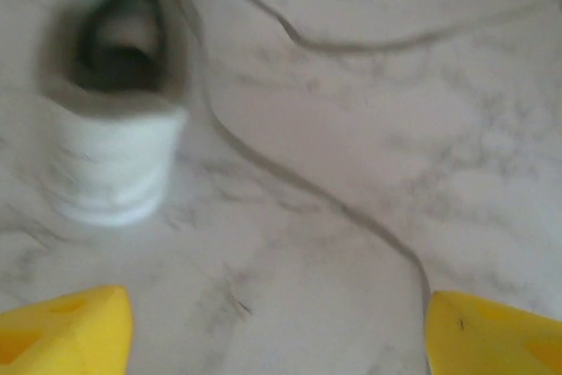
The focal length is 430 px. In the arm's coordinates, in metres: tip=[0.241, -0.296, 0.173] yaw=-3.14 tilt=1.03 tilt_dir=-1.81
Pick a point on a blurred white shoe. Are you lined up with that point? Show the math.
Blurred white shoe: pixel (112, 142)
Going straight down, the gripper lands at: (169, 357)
Error right in the image ~ -0.045 m
Error up in the image ~ 0.068 m
Image right, in the arm's axes = (cos(yaw), sin(yaw)) = (cos(-3.14), sin(-3.14)) = (-1.000, -0.002)
Image up, in the arm's axes = (-sin(yaw), cos(yaw)) = (0.002, -1.000)
Move = error right * image right + error up * image up = -0.045 * (-1.000, -0.002) + 0.068 * (0.002, -1.000) = (0.045, -0.068) m
Target = tip + move = (0.241, -0.296) + (0.045, -0.068) = (0.286, -0.364) m
Distance to move = sqrt(0.045**2 + (-0.068)**2) = 0.082 m
Lined up (within 0.02 m)? 0.082 >= 0.02, so no
